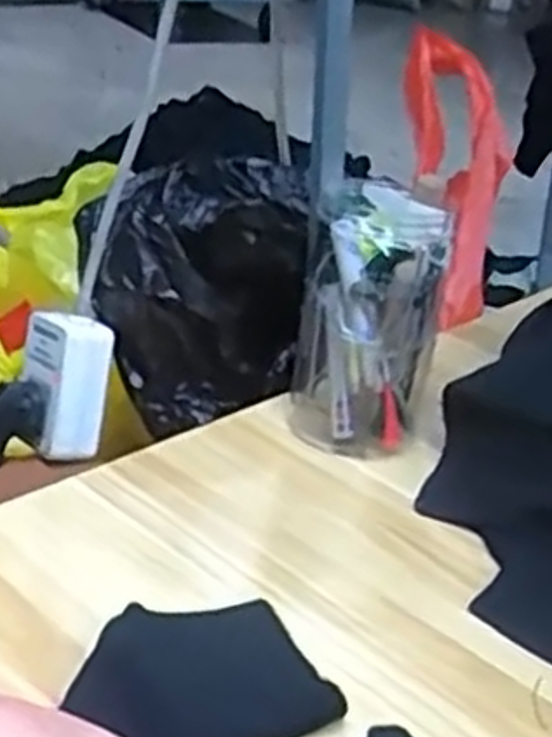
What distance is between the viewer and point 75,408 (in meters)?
0.696

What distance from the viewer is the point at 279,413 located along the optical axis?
0.705m

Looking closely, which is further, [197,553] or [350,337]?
[350,337]

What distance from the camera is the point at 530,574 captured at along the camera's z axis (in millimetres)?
562

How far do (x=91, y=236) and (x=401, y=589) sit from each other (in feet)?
1.042

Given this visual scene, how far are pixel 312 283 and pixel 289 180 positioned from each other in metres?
0.096

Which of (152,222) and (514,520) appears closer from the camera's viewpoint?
(514,520)

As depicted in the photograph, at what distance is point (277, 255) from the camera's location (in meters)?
0.725

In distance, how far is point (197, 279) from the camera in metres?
0.687

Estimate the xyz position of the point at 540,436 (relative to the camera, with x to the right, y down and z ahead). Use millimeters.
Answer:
(148, 38, 611)

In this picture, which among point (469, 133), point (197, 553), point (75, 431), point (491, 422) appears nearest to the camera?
point (197, 553)

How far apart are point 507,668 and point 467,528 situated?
0.101m

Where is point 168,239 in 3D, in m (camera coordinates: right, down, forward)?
(-0.067, -0.080, 0.674)

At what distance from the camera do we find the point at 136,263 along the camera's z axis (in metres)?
0.682

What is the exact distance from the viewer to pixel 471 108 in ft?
3.083

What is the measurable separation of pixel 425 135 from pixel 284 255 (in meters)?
0.295

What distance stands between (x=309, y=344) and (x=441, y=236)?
0.352ft

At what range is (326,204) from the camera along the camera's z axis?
640 millimetres

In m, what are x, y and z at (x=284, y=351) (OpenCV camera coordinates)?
(0.006, -0.012, 0.750)

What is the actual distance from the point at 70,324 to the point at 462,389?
24.8 centimetres

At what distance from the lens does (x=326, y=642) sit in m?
0.508

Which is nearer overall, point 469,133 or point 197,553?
point 197,553

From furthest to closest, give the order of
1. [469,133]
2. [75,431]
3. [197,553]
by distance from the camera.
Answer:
[469,133] > [75,431] > [197,553]
